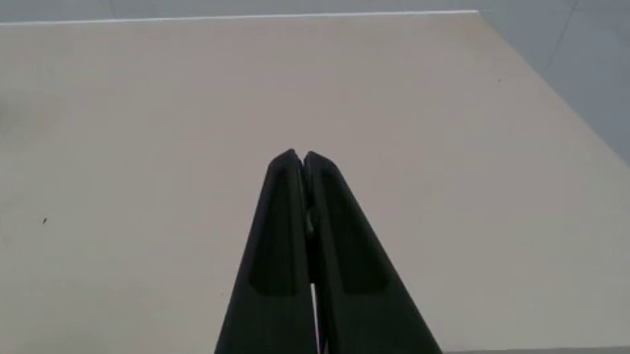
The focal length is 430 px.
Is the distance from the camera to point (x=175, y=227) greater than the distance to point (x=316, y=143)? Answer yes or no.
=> no
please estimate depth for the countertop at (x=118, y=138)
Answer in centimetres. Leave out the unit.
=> 46.8
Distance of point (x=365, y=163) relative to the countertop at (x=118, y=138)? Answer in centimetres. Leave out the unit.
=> 27.8
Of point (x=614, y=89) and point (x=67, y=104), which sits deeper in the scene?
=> point (x=614, y=89)
